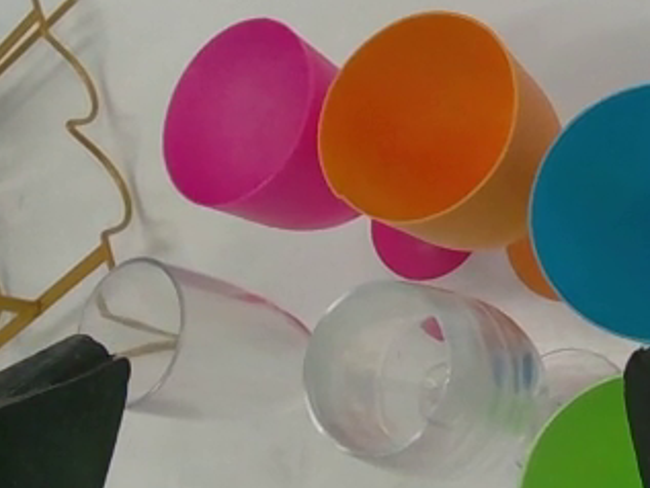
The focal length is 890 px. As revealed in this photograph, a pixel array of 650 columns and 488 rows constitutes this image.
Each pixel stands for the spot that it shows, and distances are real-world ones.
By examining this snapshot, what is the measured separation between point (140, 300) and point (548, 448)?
0.15 metres

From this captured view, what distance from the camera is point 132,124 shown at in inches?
26.69

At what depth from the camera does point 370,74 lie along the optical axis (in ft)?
1.15

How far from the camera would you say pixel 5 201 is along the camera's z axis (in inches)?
29.50

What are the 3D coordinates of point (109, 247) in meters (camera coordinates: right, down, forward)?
(-0.142, 0.002, 0.602)

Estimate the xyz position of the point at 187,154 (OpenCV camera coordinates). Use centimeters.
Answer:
(-6.1, -4.0, 40.0)

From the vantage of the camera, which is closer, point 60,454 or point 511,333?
point 60,454

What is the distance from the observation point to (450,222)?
1.024 ft

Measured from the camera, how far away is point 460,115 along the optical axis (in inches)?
14.95

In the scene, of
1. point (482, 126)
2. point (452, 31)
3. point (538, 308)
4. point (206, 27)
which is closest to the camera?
point (452, 31)

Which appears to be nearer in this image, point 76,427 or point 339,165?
point 76,427

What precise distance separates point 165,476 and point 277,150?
24.8 centimetres

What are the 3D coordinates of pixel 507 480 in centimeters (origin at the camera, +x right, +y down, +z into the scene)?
(9.2, 11.9, 43.8)

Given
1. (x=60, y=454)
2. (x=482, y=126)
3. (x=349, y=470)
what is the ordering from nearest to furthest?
(x=60, y=454) → (x=482, y=126) → (x=349, y=470)

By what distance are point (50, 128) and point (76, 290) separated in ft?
0.51

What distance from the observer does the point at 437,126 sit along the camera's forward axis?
380 millimetres

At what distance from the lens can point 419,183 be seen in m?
0.38

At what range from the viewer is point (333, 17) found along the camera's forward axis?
586mm

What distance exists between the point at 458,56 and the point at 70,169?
44.1cm

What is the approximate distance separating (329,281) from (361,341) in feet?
0.76

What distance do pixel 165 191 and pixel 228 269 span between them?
0.09 m

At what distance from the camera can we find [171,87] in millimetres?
663

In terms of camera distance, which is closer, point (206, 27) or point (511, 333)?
point (511, 333)
